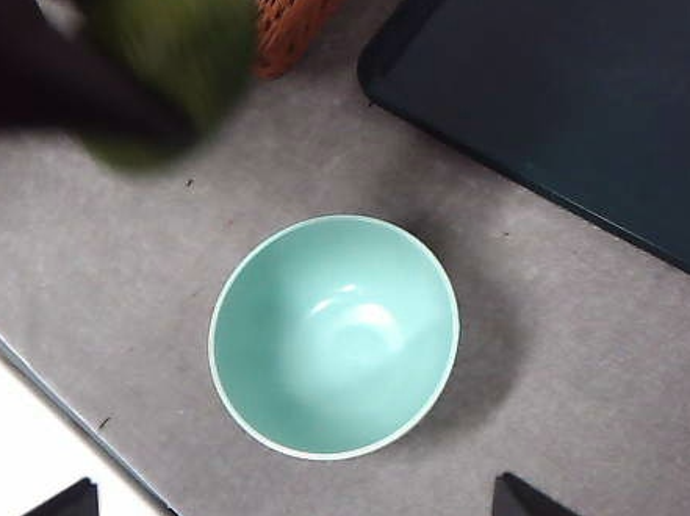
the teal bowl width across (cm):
11.8
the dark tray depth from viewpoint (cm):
38.0
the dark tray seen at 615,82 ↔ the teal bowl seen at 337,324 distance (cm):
19.8
